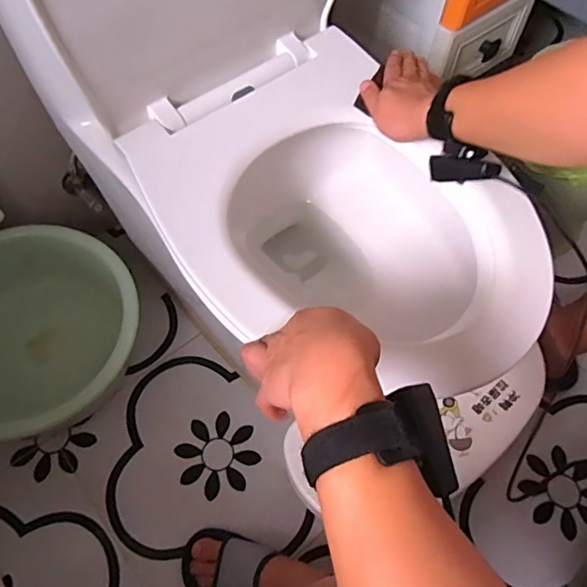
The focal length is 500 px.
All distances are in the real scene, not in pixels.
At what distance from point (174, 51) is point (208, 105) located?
0.246 feet

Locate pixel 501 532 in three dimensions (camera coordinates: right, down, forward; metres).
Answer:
(0.324, 0.373, 0.773)

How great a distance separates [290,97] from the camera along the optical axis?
0.631m

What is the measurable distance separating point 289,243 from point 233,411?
12.34 inches

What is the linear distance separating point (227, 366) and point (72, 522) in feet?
1.146

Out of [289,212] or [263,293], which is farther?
[289,212]

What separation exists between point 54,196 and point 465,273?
72.2cm

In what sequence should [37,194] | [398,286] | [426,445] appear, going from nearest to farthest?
[426,445] → [398,286] → [37,194]

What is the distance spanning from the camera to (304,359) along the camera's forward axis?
317 millimetres

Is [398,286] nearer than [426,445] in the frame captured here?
No

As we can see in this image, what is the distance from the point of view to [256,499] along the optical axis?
0.787m

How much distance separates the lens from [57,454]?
824 mm

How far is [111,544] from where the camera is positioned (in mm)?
764

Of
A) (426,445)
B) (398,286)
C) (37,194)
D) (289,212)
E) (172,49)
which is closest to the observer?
(426,445)

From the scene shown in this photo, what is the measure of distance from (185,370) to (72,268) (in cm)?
27.2

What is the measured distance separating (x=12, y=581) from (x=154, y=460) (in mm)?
260

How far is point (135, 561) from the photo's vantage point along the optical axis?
0.750 meters

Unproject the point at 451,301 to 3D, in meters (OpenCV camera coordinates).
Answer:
(0.207, 0.011, 0.658)

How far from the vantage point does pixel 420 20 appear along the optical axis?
855 millimetres

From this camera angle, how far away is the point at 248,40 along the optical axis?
655 millimetres

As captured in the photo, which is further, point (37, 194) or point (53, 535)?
point (37, 194)

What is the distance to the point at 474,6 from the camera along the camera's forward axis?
837 millimetres

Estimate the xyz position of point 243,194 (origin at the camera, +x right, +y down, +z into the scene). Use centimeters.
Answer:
(-7.6, -15.0, 76.9)
